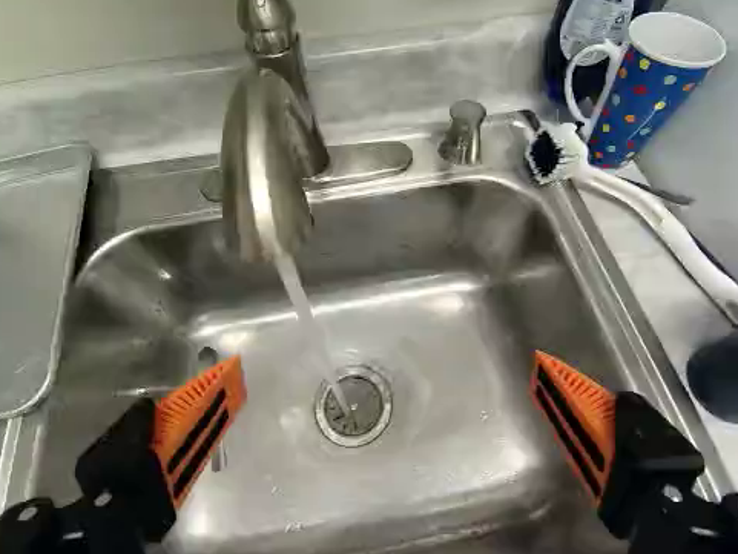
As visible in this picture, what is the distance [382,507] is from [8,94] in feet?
2.145

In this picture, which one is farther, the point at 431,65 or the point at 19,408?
the point at 431,65

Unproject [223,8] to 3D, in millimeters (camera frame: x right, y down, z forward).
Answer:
(-151, -279, 385)

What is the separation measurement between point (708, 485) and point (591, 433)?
28.7 centimetres

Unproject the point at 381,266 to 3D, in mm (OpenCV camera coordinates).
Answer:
(19, -16, 553)

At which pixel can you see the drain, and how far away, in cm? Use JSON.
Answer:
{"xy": [352, 405], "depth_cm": 54.2}

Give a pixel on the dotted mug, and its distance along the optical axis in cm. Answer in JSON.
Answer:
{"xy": [645, 95], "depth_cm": 34.5}

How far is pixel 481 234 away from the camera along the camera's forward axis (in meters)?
0.504

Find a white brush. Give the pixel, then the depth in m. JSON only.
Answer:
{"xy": [654, 217], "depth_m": 0.380}

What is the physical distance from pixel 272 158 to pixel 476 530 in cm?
47.0

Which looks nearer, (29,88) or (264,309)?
(29,88)

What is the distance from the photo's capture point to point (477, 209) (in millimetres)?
474

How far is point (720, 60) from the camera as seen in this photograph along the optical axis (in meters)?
0.310

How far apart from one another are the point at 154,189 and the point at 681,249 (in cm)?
60.3

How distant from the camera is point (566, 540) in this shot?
37.5cm

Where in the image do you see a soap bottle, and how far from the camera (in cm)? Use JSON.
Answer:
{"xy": [599, 19], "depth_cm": 36.5}

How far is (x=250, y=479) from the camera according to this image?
19.69 inches

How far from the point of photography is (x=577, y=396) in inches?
5.35

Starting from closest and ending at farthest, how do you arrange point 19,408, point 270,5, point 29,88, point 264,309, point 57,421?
1. point 270,5
2. point 19,408
3. point 57,421
4. point 29,88
5. point 264,309

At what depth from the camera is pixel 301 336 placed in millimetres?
576

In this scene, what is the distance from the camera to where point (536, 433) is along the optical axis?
47.7cm
